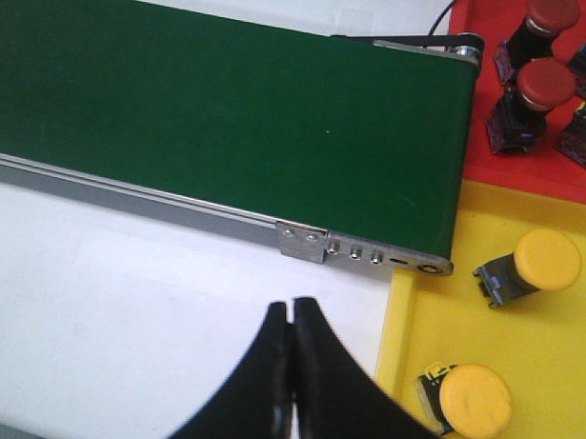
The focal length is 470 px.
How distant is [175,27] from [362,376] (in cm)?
34.0

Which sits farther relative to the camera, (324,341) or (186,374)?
(186,374)

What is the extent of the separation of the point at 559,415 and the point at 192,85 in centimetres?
33.9

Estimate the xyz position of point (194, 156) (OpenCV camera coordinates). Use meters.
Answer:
(-0.067, -0.043, 0.317)

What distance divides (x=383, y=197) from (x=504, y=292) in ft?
0.346

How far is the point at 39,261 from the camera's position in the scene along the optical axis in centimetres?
36.7

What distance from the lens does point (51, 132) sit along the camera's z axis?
1.068 feet

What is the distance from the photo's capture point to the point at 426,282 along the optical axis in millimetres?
354

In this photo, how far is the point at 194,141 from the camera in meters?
0.321

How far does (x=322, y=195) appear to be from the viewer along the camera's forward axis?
0.306m

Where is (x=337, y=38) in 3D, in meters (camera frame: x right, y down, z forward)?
(0.033, -0.135, 0.348)

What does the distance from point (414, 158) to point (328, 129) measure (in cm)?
6.1

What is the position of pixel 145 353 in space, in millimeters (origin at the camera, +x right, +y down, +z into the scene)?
(-107, 97, 342)

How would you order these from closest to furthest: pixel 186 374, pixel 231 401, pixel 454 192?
pixel 231 401 → pixel 454 192 → pixel 186 374

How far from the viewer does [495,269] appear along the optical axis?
32.1 cm

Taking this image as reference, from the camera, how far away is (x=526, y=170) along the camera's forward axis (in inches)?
15.06

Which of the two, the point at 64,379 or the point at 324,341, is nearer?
the point at 324,341

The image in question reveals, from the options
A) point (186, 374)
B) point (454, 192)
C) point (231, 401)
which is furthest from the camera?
point (186, 374)

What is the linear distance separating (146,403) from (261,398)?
29.3cm

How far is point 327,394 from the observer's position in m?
0.074

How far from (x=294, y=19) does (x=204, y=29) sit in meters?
0.124

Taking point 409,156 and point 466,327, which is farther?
point 466,327

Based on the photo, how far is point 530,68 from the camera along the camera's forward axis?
32.6 cm
